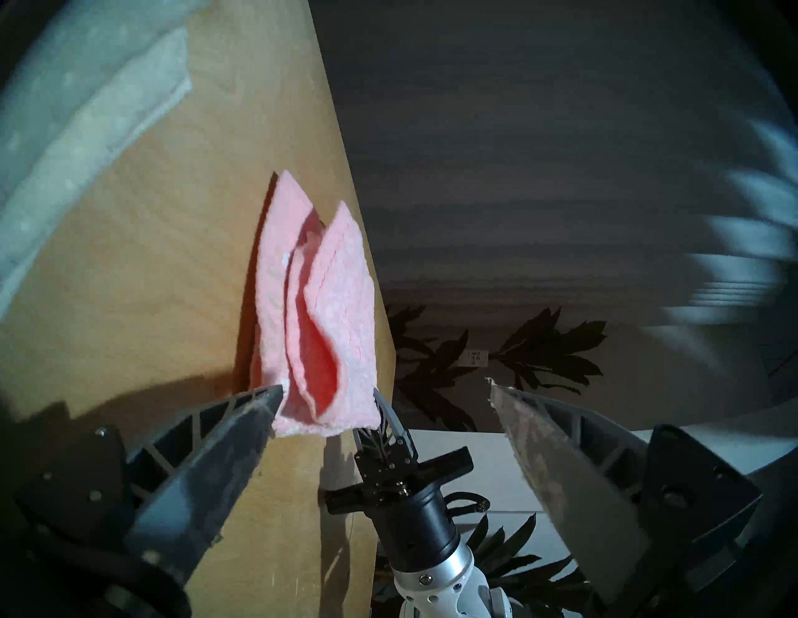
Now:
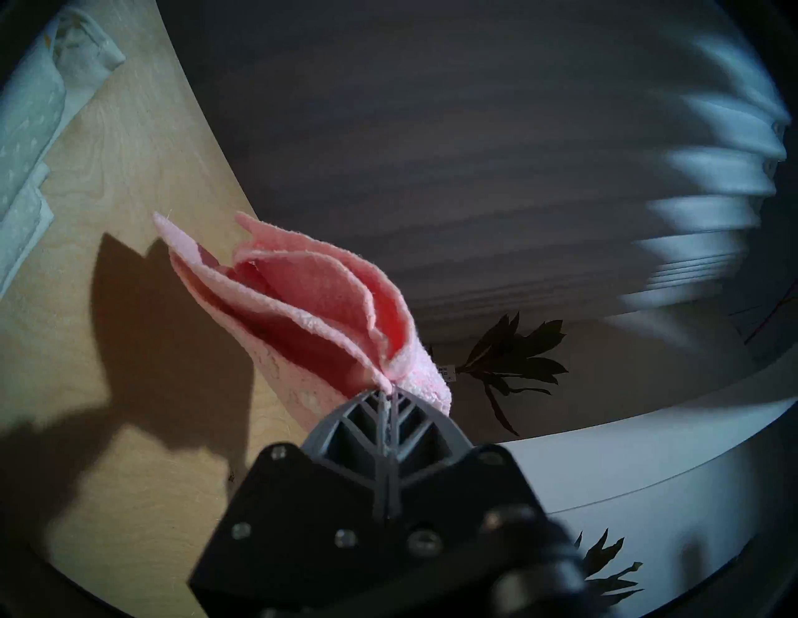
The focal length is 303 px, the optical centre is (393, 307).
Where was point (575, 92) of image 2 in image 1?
[655, 93]
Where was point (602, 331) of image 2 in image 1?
[638, 339]
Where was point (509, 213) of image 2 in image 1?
[572, 203]
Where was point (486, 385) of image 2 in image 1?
[516, 376]
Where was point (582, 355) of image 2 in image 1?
[615, 360]
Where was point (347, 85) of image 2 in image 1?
[430, 48]
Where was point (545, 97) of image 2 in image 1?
[627, 91]
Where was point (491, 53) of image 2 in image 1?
[581, 39]
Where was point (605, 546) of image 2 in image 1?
hidden
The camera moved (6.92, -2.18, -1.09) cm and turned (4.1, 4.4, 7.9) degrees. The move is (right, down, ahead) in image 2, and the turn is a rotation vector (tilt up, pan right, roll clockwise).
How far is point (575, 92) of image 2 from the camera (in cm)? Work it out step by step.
Same point in image 1: (655, 93)
Lens distortion: too large to triangulate
Depth ≈ 71.9 cm
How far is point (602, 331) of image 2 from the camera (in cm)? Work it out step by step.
Same point in image 1: (638, 339)
Lens distortion: too large to triangulate
Depth ≈ 157.6 cm
